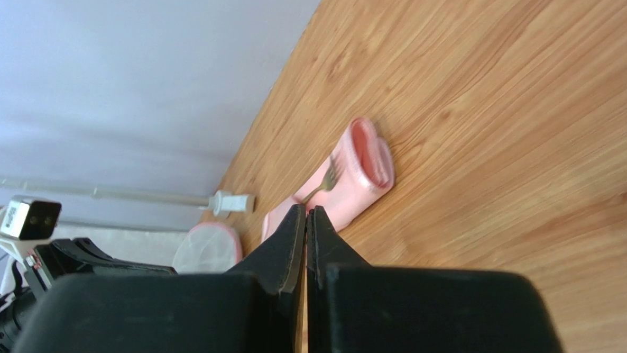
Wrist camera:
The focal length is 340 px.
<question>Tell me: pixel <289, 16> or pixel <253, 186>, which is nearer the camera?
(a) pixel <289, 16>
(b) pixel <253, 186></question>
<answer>(a)</answer>
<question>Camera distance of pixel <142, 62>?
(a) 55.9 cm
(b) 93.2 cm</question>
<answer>(a)</answer>
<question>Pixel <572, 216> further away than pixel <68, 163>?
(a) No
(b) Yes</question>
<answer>(a)</answer>
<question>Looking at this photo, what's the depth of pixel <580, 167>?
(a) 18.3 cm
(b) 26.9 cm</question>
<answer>(a)</answer>
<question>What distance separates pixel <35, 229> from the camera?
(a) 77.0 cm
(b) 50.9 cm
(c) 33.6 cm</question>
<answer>(c)</answer>
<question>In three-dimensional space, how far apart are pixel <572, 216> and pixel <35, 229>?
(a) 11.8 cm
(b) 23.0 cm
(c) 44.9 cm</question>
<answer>(c)</answer>
